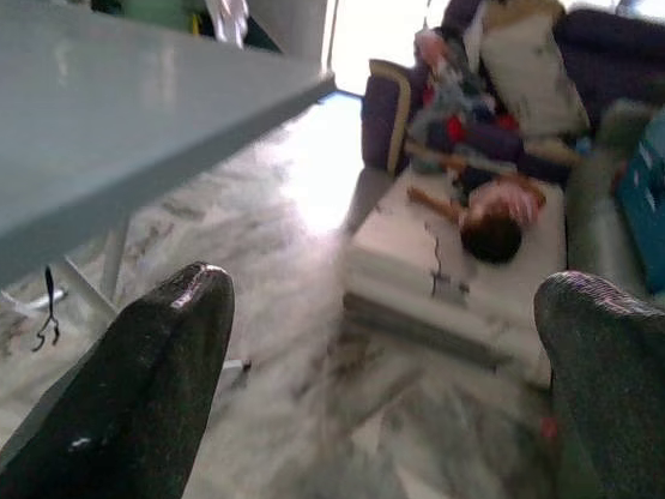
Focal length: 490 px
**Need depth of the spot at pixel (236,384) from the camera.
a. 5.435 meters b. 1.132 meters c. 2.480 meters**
b. 1.132 meters

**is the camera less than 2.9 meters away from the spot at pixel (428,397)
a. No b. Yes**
b. Yes

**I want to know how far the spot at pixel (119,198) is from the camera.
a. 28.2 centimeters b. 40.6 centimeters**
b. 40.6 centimeters

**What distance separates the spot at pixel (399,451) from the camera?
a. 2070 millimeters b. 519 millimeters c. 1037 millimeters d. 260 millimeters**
c. 1037 millimeters

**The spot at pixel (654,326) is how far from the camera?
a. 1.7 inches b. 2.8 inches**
b. 2.8 inches

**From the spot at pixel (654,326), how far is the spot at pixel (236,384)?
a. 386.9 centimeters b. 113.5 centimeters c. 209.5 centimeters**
b. 113.5 centimeters

